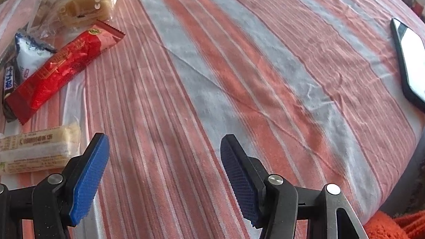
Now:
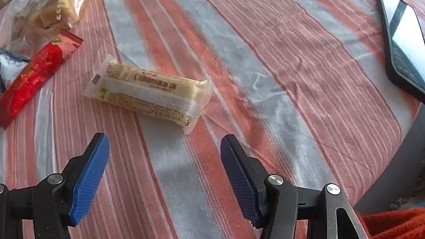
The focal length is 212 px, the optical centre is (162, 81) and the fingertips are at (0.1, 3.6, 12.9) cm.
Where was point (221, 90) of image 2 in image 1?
[281, 97]
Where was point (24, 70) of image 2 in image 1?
[53, 58]
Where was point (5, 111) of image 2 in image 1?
[23, 102]
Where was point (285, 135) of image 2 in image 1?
[336, 139]
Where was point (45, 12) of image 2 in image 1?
out of view
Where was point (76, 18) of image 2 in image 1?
[112, 11]
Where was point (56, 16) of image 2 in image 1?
[94, 4]
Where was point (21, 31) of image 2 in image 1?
[46, 17]
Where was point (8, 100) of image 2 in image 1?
[30, 91]
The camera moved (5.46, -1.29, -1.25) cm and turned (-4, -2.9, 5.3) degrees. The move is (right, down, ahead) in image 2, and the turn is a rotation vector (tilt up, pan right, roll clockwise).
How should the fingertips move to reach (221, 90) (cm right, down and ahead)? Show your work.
In image 1: (281, 97)
Lens distortion: too large to triangulate
Depth ≈ 15.1 cm
Right of the camera = (x − centre x) × depth ÷ focal length = (221 − 162) × 15.1 ÷ 212 = 4.2 cm
Down from the camera = (y − centre y) × depth ÷ focal length = (90 − 81) × 15.1 ÷ 212 = 0.6 cm
Offset = (right, down, depth) − fingertips = (4.2, 0.6, 15.1) − (0.1, 3.6, 12.9) = (4.1, -3.0, 2.2) cm
Between the fingers? no
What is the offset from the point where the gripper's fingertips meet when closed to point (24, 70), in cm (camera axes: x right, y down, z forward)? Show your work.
In image 1: (53, 58)
Lens distortion: too large to triangulate
Depth ≈ 19.3 cm
Right of the camera ≈ -14.9 cm
Down from the camera ≈ -1.3 cm
Offset = (right, down, depth) − fingertips = (-14.9, -1.3, 19.3) − (0.1, 3.6, 12.9) = (-15.0, -4.9, 6.4) cm
Between the fingers? no
